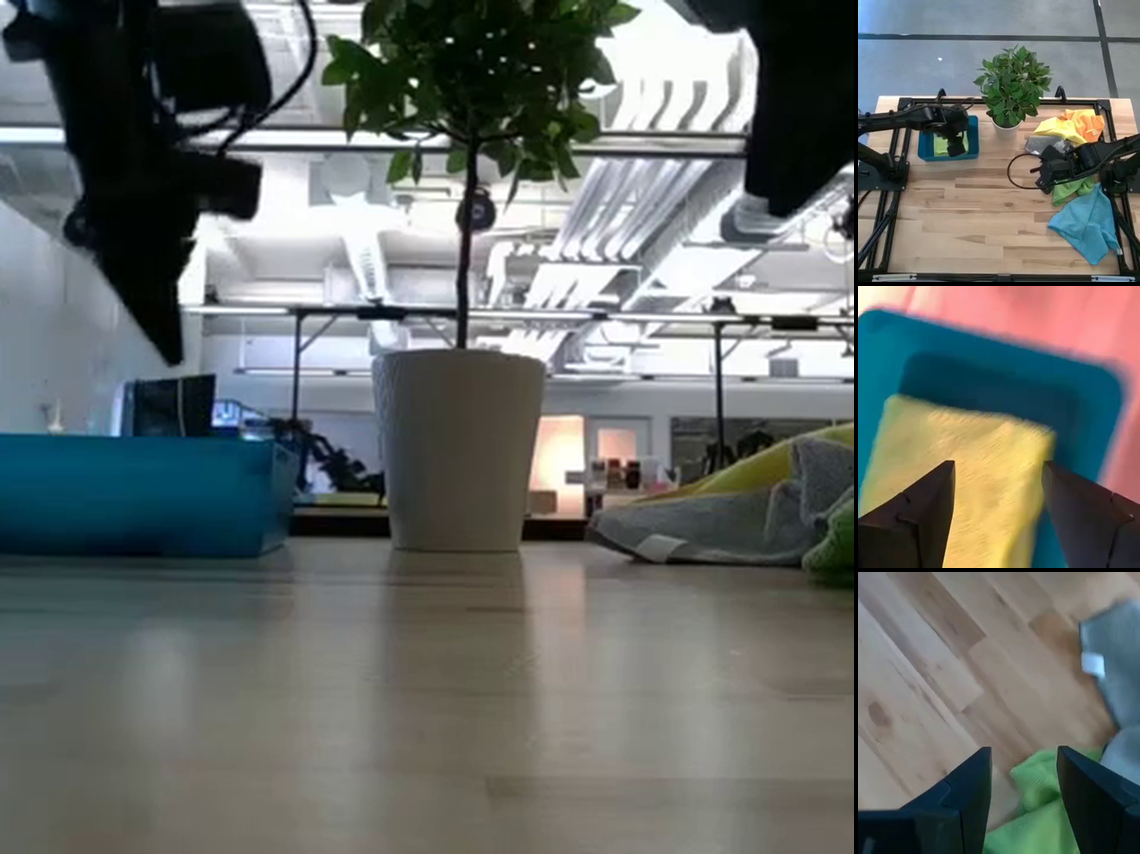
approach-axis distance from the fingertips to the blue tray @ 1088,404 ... 10.9 cm
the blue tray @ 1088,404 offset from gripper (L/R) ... 8.0 cm right
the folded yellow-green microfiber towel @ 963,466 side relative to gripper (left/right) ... left
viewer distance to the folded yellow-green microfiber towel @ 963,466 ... 21.8 cm
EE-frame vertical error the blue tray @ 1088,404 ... 0.3 cm up
